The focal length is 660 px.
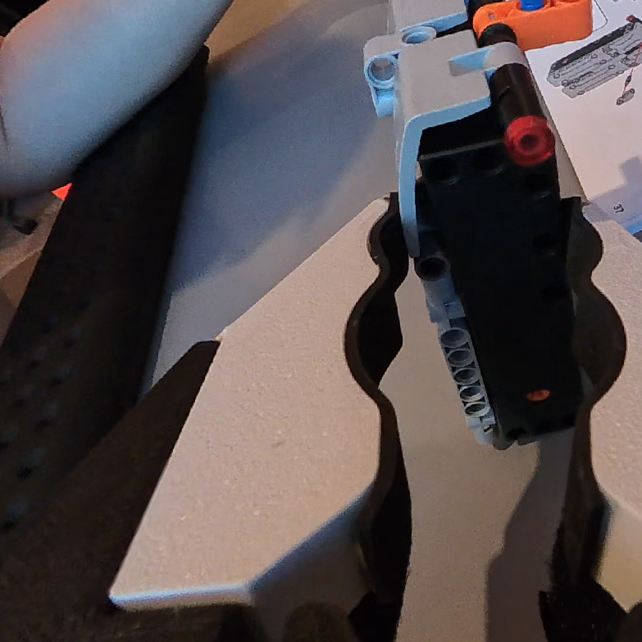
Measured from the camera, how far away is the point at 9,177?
503mm

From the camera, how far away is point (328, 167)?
0.344 metres

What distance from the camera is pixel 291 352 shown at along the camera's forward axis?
0.096m

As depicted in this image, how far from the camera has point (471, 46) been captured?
11.2cm

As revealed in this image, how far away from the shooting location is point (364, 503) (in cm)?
7.4

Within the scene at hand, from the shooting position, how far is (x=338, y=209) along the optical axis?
1.037 ft

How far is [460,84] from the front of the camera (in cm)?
10.7

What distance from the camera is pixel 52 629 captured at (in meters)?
0.071

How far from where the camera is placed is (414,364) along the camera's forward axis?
23.3 cm
